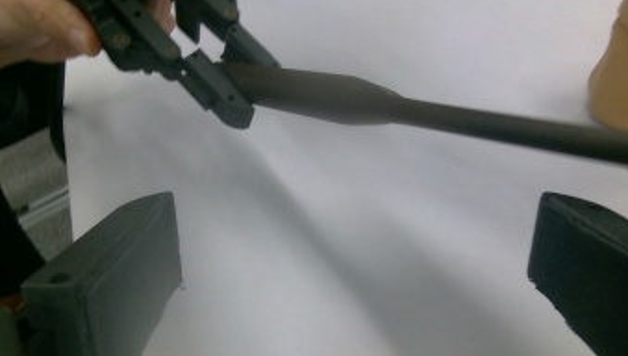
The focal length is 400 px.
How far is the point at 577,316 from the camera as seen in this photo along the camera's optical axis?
0.081 meters

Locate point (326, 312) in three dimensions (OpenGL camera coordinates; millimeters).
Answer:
(6, -66, -196)

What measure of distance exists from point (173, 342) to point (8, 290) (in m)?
0.376

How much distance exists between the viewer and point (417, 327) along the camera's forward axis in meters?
0.183

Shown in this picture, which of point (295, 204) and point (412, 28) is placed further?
point (412, 28)

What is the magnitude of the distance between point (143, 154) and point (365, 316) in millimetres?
205

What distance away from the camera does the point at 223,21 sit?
207mm

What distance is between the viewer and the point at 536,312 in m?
0.177

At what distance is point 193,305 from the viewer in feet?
0.697

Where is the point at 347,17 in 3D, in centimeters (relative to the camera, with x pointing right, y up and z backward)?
(3.1, 14.8, -37.2)

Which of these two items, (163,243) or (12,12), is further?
(12,12)

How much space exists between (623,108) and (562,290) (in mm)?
181

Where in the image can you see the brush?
(443, 119)

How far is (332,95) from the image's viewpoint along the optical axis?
0.512ft

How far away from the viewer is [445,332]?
0.587 feet

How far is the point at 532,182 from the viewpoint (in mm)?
220

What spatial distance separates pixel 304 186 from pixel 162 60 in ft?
0.356

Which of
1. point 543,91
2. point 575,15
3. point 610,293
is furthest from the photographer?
point 575,15
